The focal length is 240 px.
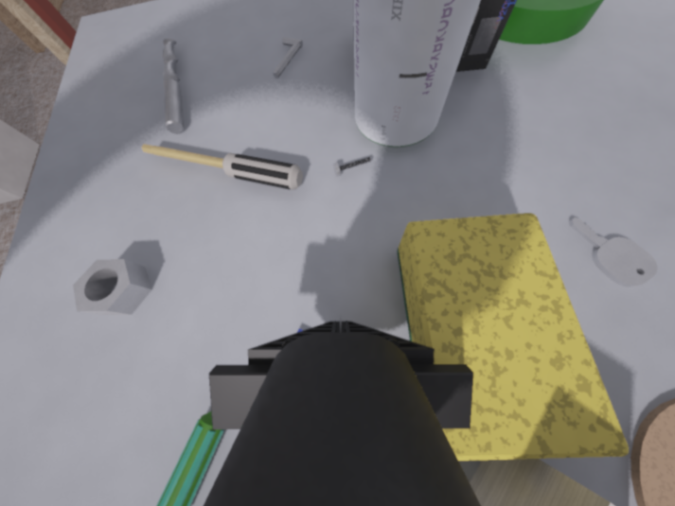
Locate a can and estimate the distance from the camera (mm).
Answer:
(406, 63), 132 mm

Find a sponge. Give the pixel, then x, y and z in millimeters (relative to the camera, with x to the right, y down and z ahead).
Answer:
(506, 339), at (71, 36, 101)

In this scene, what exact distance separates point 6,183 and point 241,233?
1.633 meters

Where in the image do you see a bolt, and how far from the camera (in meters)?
(349, 165), 0.180 meters

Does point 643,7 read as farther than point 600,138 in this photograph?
Yes

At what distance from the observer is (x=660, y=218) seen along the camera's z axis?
0.501 ft

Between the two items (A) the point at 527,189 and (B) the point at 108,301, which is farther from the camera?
(A) the point at 527,189

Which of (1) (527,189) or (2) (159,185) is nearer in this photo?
(1) (527,189)

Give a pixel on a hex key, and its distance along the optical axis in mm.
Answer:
(289,55), 235 mm

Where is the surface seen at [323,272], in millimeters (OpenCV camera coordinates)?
(-9, 13, 157)

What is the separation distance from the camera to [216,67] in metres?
0.246

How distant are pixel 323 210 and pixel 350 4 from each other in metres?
0.263

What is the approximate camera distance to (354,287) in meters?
0.152

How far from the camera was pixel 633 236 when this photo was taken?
15.0 centimetres

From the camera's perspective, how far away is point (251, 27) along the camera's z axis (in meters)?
0.267

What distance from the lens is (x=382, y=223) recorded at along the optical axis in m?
0.167

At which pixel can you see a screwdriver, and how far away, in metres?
(240, 166), 0.173 metres

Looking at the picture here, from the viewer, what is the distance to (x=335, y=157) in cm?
19.1

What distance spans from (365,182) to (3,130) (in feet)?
5.958

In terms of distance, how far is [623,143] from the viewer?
0.175 meters

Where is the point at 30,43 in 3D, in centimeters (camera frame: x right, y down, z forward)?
(-186.2, -126.9, 148.7)

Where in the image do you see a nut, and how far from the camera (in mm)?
(104, 284), 159 mm

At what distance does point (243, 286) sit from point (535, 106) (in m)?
0.262
